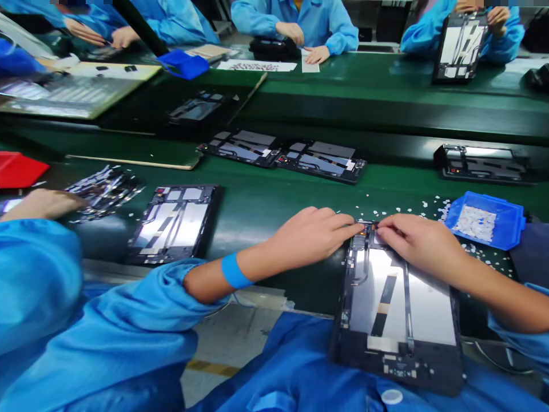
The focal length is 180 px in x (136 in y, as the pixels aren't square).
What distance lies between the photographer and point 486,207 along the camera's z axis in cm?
31.0

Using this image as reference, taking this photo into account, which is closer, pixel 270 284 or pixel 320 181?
pixel 320 181

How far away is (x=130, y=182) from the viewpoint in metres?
0.67

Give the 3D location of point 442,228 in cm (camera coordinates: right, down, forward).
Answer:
(20.8, 3.8, 17.7)

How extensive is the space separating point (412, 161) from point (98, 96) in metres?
1.16

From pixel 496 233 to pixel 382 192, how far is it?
0.30 m

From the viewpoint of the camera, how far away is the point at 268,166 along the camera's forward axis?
0.55 meters

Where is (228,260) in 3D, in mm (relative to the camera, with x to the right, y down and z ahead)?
(-54, 94, 271)

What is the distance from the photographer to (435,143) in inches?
17.84

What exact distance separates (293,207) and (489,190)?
531 mm

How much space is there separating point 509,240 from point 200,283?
55.9 cm

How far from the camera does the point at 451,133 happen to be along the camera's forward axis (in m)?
0.45

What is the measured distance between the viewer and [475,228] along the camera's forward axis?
30.1cm

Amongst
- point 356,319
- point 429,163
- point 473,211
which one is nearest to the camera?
point 356,319

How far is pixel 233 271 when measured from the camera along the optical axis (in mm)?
259

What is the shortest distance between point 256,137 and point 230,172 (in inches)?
6.85

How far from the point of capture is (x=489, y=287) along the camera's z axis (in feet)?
0.47

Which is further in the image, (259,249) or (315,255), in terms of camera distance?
(259,249)

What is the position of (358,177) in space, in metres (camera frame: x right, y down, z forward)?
(0.225, -0.105, 0.453)

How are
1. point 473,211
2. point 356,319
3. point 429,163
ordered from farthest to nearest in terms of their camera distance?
point 429,163 > point 473,211 > point 356,319

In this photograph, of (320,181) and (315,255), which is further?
(320,181)

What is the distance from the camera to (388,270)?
0.760 ft

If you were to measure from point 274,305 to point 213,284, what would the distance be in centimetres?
19.9
